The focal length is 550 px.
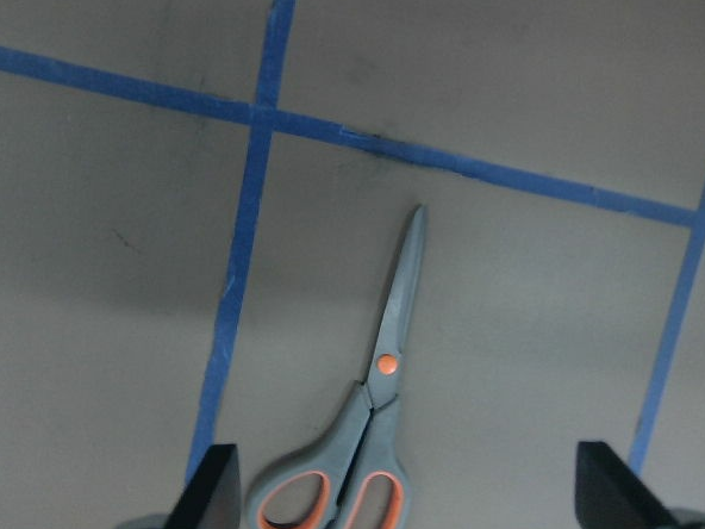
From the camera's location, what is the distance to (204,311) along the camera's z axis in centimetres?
26.9

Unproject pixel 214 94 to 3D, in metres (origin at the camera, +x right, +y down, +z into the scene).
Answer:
(-0.063, -0.078, 0.254)

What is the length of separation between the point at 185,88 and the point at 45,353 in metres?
0.141

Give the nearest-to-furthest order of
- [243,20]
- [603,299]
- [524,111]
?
[243,20], [524,111], [603,299]

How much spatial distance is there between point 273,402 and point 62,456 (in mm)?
105

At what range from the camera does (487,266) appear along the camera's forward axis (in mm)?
282

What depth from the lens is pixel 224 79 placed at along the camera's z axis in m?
0.253

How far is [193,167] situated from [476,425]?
0.196 metres

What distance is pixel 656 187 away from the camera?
0.286m

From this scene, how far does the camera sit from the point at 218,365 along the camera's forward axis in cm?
27.4

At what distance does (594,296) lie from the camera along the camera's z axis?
29.1cm

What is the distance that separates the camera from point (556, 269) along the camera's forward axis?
286mm

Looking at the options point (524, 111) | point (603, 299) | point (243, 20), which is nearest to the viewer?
point (243, 20)

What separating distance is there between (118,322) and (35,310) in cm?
3.8

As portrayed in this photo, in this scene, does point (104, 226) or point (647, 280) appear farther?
point (647, 280)

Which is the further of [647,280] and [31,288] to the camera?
[647,280]

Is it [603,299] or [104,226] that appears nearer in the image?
[104,226]

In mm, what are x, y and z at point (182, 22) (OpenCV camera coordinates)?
(-76, -109, 248)

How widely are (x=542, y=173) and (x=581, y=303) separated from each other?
73 millimetres

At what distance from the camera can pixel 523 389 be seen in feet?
0.967

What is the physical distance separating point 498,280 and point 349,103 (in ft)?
0.384

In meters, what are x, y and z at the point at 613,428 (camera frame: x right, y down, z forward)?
(0.145, 0.091, 0.305)

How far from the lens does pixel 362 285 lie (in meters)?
0.276
